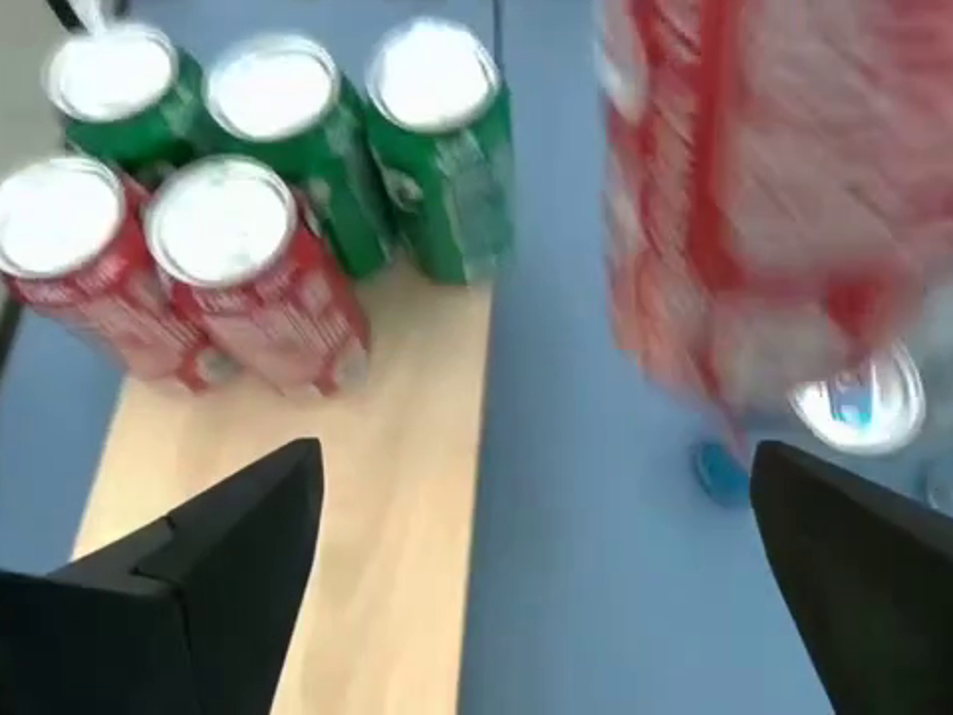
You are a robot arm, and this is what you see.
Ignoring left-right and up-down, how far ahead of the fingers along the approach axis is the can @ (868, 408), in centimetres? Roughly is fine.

12

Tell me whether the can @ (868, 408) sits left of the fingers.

No.

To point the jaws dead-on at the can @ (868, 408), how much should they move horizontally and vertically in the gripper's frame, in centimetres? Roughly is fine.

13 right / 5 down

